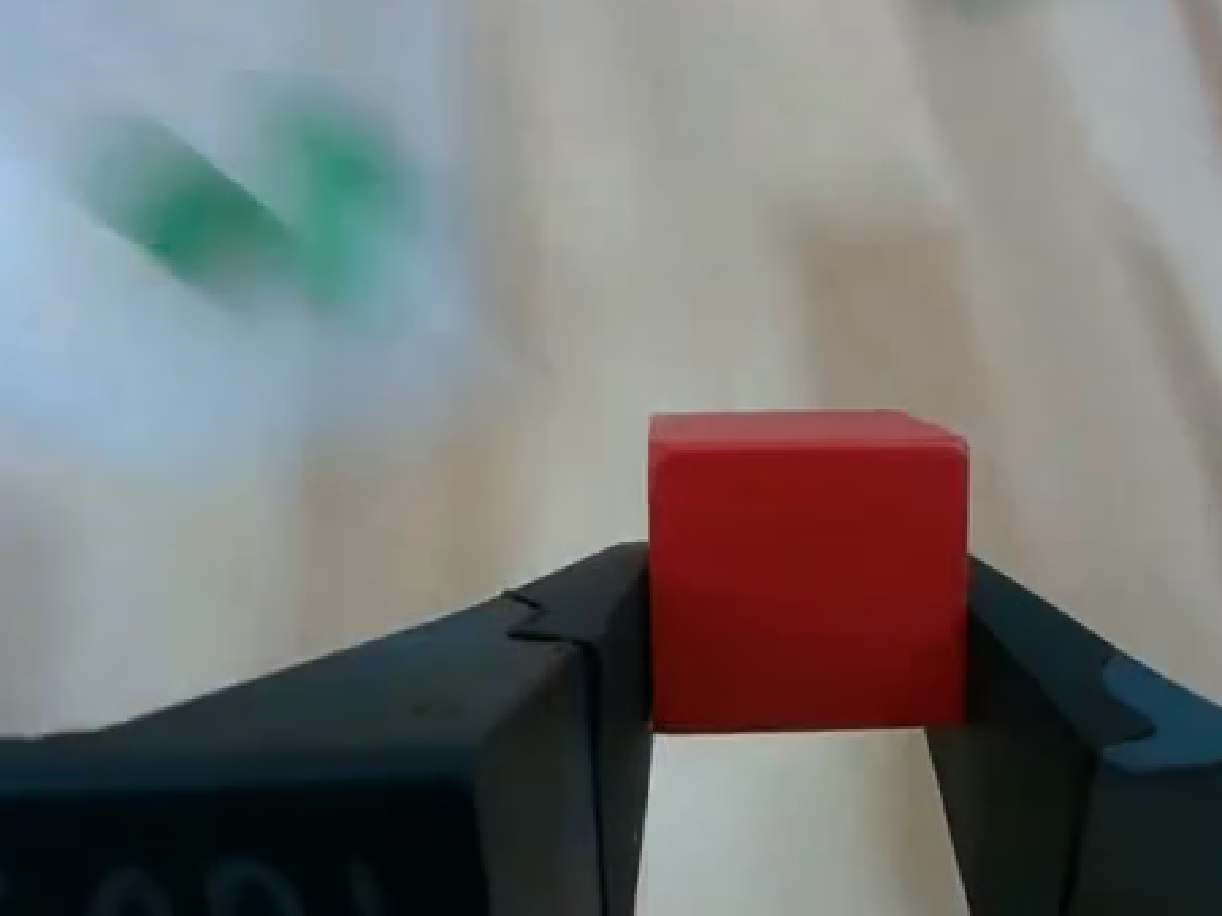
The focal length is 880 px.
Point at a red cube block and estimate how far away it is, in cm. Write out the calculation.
Position in the image: (808, 500)
Edge pixels: (651, 573), (965, 573)
Apparent size = 965 - 651 = 314 px
Actual size ≈ 3.1 cm
Depth = focal length * actual size / apparent size = 880 * 3.1 / 314 = 8.7 cm
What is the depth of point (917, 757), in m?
0.20
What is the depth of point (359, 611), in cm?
24.5
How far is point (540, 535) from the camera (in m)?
0.24
